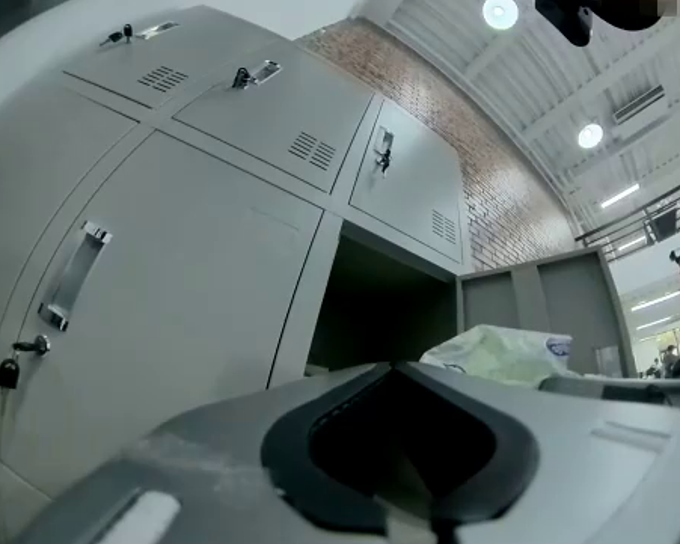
What's the camera depth reading for the point at x=258, y=282? Roughly is fine. -> 25 centimeters
What's the camera depth reading for the point at x=441, y=311? Roughly is fine. -> 40 centimeters
What's the camera depth reading for the point at x=456, y=145? Roughly is fine. -> 158 centimeters
What's the camera depth reading for the point at x=382, y=152? Roughly is fine. -> 41 centimeters
What's the camera depth reading for the point at x=204, y=341? Roughly is fine. -> 21 centimeters
What's the camera depth reading for the point at x=578, y=171? Roughly is fine. -> 300 centimeters
What's the distance to the point at x=394, y=122 from the camera position? Roughly is fine. -> 48 centimeters
I'm wondering how far the point at x=578, y=171 is from the point at x=441, y=311. Roughly is fine. -> 599 centimeters
